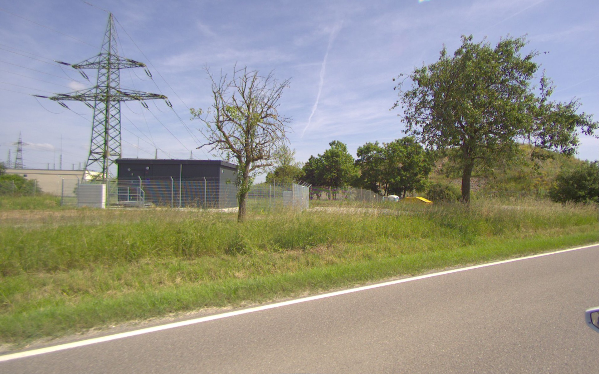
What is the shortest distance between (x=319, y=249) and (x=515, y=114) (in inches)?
386

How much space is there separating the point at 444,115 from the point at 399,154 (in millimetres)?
39350

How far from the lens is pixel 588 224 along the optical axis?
15.1 meters

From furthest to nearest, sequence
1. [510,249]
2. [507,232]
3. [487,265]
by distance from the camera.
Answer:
[507,232] → [510,249] → [487,265]

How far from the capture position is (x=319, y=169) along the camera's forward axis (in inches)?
2597

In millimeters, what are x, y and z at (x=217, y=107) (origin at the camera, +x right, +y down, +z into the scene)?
(-2053, -1911, 7513)

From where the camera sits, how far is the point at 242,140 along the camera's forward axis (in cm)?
855

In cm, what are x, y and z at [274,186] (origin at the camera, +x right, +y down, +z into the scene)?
(-187, -18, 2109)

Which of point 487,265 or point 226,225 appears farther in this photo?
point 226,225

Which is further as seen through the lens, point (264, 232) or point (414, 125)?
point (414, 125)

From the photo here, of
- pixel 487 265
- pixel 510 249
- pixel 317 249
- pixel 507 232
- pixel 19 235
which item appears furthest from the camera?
pixel 507 232

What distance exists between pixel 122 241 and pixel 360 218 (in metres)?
6.34

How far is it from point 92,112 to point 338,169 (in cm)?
4480

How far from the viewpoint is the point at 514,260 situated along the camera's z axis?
710cm

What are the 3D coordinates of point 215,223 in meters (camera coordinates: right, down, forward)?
(-2.04, 0.79, 7.22)

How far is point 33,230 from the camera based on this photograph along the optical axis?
540cm

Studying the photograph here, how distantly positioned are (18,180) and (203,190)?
30.0 metres

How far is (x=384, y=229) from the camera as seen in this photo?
934 centimetres

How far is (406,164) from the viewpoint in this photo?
161 ft

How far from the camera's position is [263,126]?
739cm

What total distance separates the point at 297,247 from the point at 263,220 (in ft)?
4.65

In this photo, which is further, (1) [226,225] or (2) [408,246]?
(2) [408,246]

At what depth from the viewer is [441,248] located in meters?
8.84
